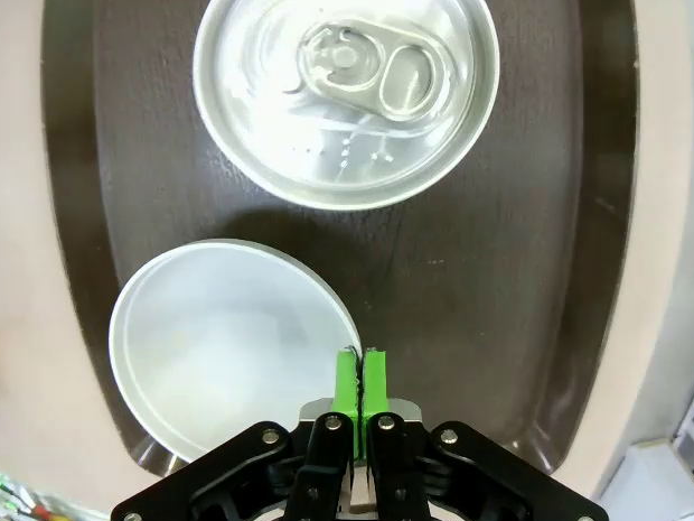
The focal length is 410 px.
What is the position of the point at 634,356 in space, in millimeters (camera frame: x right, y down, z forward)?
(191, 63, 217)

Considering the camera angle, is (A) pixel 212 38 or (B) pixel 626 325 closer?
(A) pixel 212 38

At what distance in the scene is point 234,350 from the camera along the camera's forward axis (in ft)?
0.593

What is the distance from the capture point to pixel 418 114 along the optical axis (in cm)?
17.2

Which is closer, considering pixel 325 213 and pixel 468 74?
pixel 468 74

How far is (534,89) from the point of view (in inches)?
6.53

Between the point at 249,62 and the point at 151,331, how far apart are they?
129 mm

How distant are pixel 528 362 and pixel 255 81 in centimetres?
20.9

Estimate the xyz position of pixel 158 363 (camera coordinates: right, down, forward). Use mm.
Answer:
(-89, 48, 173)

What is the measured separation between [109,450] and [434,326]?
0.906 ft

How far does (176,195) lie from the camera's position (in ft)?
0.625

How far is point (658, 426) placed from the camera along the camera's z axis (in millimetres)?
1325

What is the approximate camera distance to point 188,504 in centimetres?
7.5

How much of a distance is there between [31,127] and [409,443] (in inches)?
10.16

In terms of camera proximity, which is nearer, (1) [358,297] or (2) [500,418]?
(1) [358,297]

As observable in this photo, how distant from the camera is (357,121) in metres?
0.175

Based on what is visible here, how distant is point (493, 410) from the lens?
0.754 ft

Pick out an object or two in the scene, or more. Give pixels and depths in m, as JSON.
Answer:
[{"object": "black can", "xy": [345, 91], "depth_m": 0.169}, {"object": "pale grey-blue bowl", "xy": [228, 338], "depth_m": 0.179}]
